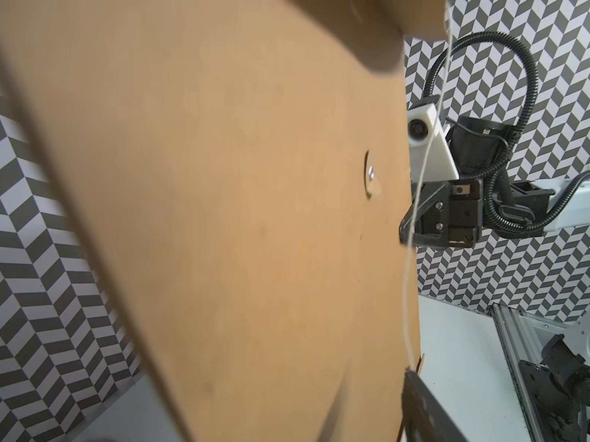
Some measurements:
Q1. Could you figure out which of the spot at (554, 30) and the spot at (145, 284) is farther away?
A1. the spot at (554, 30)

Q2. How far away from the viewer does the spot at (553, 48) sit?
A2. 17.5 in

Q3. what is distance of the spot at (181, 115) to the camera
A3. 1.8 in

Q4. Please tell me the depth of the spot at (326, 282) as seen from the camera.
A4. 3.1 in

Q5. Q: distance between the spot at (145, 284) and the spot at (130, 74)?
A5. 1.2 in

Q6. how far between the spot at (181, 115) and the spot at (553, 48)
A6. 28.4 in

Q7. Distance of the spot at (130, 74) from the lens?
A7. 1.7 in

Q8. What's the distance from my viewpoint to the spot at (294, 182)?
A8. 2.5 in

